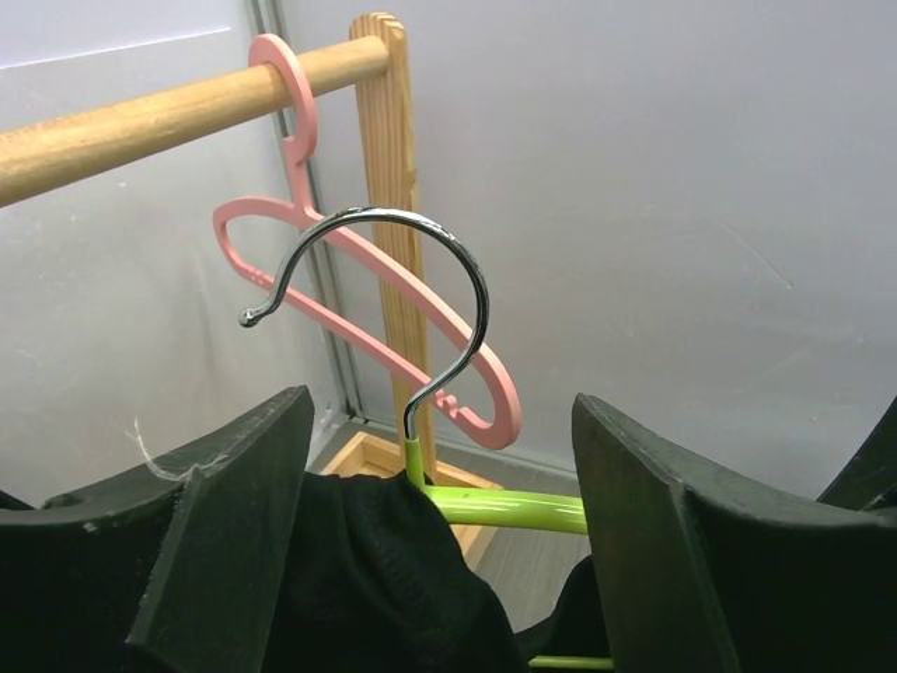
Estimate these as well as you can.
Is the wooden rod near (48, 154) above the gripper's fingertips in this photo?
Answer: yes
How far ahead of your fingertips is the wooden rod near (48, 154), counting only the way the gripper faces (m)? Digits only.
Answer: 0.132
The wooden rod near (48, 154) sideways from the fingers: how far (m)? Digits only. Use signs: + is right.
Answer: -0.175
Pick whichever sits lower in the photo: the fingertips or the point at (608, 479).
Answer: the point at (608, 479)
